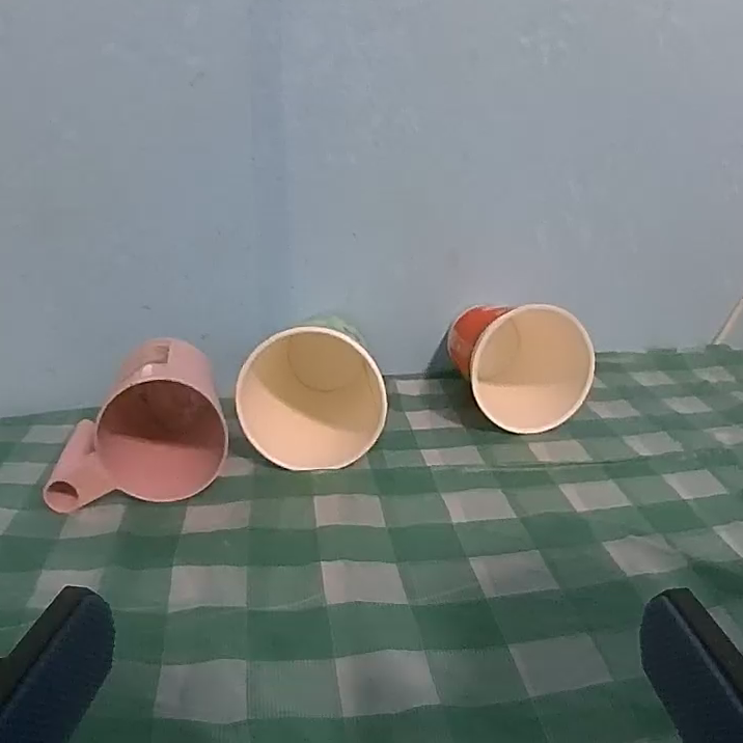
> Ignore everything else; how wide is the green-patterned paper cup at 311,401? Reply in plain English.
Best guess: 8.7 centimeters.
> Range to the pink mug? Reply in plain English.
Looks like 38.7 centimeters.
